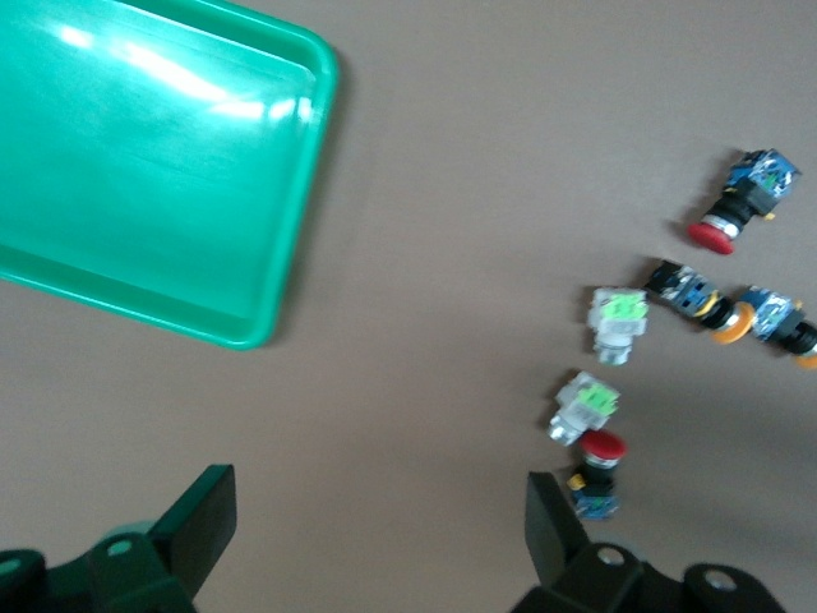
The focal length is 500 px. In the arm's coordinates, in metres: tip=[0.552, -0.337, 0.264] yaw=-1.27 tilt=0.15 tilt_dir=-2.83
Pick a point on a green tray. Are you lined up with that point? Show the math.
Green tray: at (162, 121)
Spot straight below the gripper: (399, 310)
Error right in the picture ~ -0.182 m
Error up in the picture ~ 0.157 m
Picture right, in the arm's axes = (cos(yaw), sin(yaw)) = (cos(-1.27), sin(-1.27)) = (0.296, -0.955)
Picture up, in the arm's axes = (-sin(yaw), cos(yaw)) = (0.955, 0.296)
Move = error right * picture right + error up * picture up = -0.182 * (0.296, -0.955) + 0.157 * (0.955, 0.296) = (0.096, 0.220) m
Goal = tip + move = (0.552, -0.337) + (0.096, 0.220) = (0.648, -0.117) m
Length of the move = sqrt(0.096**2 + 0.220**2) = 0.240 m
Lined up (within 0.02 m)? 0.240 >= 0.02, so no
